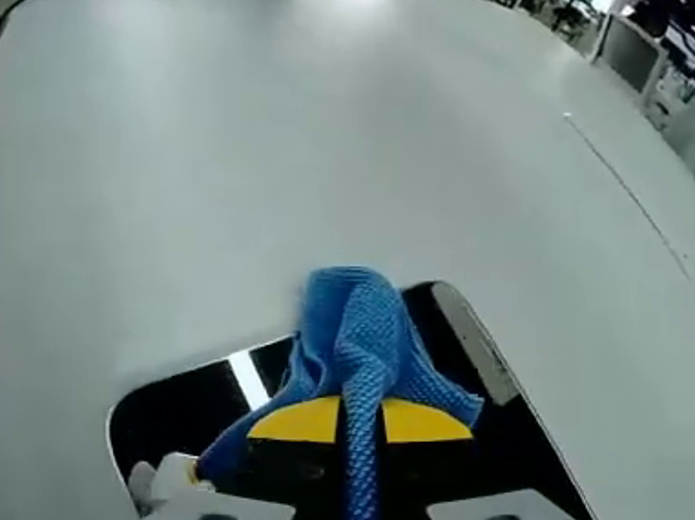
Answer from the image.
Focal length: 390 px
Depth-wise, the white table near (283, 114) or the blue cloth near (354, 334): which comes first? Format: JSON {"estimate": "blue cloth"}
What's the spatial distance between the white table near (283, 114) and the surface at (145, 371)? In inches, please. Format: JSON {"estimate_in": 6.5}
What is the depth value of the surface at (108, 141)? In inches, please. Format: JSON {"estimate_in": 6.4}
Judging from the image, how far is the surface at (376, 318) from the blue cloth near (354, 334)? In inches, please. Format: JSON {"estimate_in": 0.4}
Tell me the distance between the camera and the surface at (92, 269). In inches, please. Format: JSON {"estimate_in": 5.1}
